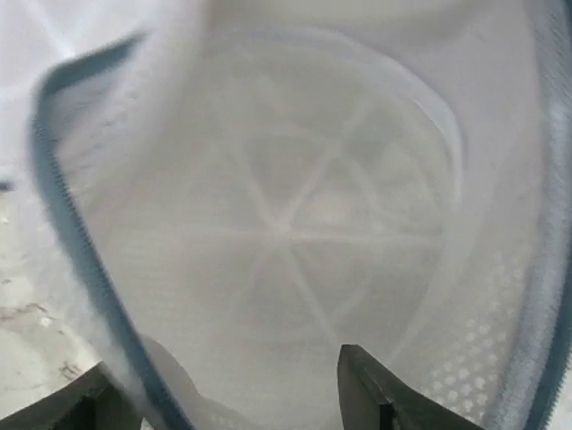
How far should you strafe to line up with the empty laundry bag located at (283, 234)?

1.6 centimeters to the right

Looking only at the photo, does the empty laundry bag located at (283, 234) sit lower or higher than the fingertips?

higher

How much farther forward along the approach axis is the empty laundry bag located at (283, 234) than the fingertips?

9.1 centimeters

